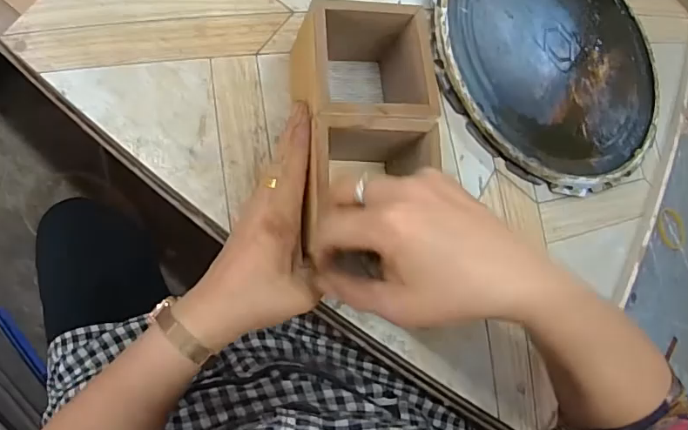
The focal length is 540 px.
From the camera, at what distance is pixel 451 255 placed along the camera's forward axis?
24.8 cm

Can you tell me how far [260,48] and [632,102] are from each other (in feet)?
1.332

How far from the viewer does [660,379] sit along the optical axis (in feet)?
0.958

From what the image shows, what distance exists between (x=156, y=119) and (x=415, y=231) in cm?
24.9

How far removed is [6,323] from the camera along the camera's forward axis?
3.003 ft

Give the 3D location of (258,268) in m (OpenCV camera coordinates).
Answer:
(-0.052, 0.034, 0.331)

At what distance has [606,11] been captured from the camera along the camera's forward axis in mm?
539

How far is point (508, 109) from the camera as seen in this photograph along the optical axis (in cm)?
47.6

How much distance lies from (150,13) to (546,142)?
38.1 cm

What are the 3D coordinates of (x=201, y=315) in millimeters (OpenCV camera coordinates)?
(-89, 65, 329)

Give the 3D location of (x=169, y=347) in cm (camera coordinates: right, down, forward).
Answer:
(-10.8, 8.8, 32.4)

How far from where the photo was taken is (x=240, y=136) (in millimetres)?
415

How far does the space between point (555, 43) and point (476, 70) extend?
0.117m

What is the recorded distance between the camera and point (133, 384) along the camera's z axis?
0.315 meters

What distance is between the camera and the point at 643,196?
1.731ft

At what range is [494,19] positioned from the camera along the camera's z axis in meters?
0.486
